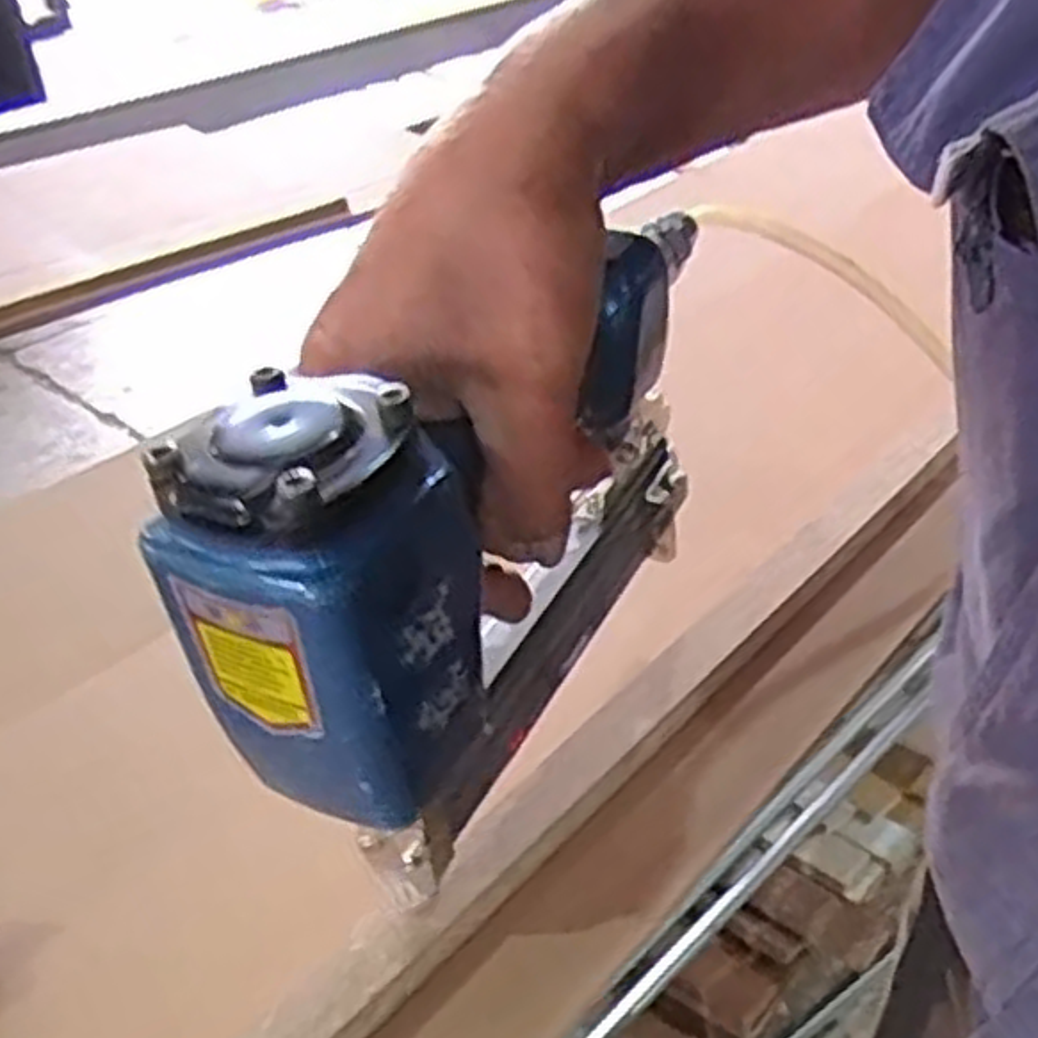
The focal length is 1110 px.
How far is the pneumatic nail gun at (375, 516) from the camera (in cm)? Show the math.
Edges: (690, 219), (414, 891)
Actual span ≈ 22.1 cm
Apparent span = sqrt((690 - 414)^2 + (891 - 219)^2) = 726 px
Depth = focal length * actual span / apparent span = 1110 * 22.1 / 726 = 33.8 cm
